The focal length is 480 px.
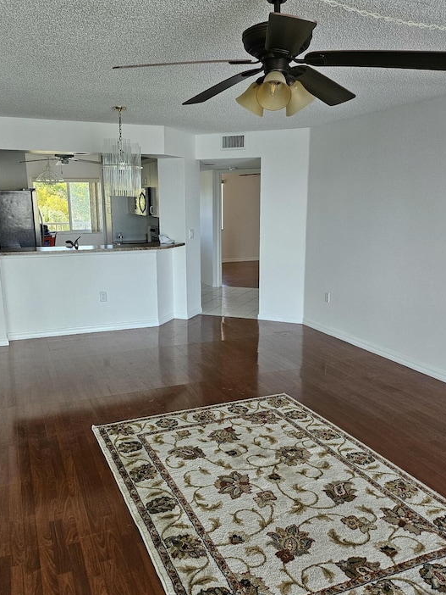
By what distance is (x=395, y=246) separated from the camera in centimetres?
465

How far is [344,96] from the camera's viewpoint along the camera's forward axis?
240cm

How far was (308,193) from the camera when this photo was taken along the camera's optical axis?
593cm

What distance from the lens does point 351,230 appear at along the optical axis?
5236 millimetres

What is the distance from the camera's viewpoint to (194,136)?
6182mm

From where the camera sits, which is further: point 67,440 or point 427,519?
point 67,440

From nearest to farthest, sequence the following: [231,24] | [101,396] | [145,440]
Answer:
[231,24], [145,440], [101,396]

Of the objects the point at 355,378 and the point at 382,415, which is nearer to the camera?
the point at 382,415

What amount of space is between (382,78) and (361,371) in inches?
94.3

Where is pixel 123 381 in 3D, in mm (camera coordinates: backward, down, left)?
(-4082, 720, 853)

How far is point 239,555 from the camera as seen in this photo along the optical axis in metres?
2.05

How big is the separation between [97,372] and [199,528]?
2.35 m

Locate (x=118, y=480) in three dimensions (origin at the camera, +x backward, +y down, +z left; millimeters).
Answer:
(-2588, 993, 567)

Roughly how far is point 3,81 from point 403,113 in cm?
336

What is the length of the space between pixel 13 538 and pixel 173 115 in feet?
13.3

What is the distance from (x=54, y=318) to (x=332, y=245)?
10.8 ft

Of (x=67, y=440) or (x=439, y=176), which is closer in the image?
(x=67, y=440)

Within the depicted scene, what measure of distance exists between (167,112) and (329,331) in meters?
2.99

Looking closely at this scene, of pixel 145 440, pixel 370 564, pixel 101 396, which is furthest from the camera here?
pixel 101 396

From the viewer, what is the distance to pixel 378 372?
14.4 ft

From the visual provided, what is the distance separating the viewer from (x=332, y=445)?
9.89 feet

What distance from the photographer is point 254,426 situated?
326 centimetres

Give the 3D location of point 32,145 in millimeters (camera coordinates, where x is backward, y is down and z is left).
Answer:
(-5056, -1594, 2003)
